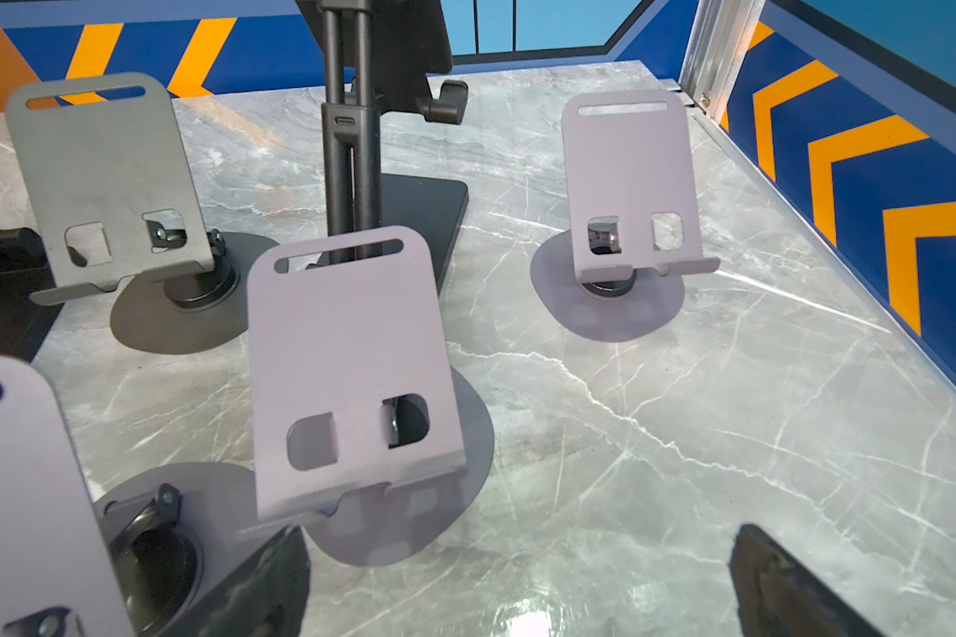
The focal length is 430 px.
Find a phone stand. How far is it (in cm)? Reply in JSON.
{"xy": [607, 270], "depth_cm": 19.1}
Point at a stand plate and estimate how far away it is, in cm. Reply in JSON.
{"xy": [152, 326], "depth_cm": 22.0}
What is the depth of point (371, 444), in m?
0.123
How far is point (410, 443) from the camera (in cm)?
12.8
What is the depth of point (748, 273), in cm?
25.3
